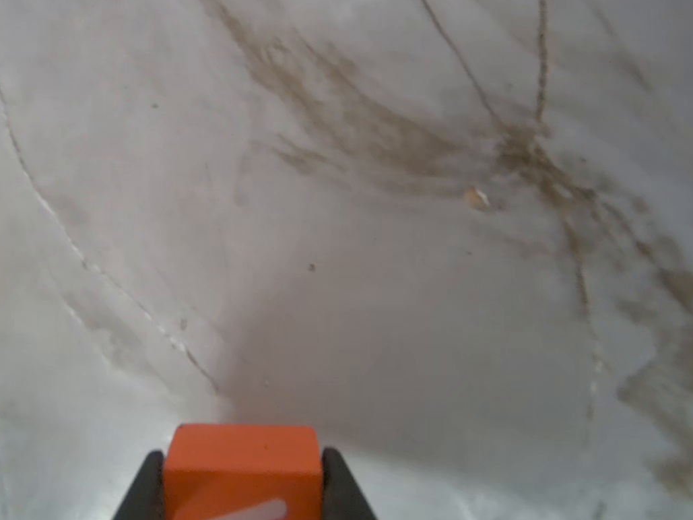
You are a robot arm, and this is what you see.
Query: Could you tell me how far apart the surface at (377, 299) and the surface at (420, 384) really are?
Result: about 0.8 in
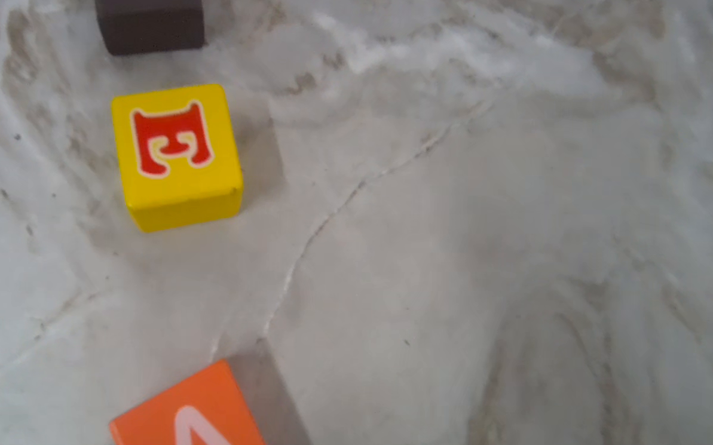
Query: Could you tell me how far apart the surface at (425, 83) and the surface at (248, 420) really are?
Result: about 4.5 in
